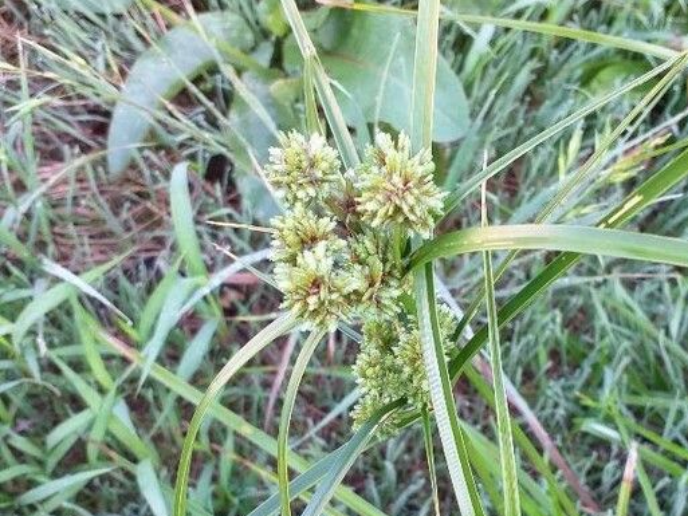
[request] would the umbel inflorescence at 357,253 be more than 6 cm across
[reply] No.
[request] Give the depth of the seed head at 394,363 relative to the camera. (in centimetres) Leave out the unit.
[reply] 32.4
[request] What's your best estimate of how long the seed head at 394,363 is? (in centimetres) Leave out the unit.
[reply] 3.4
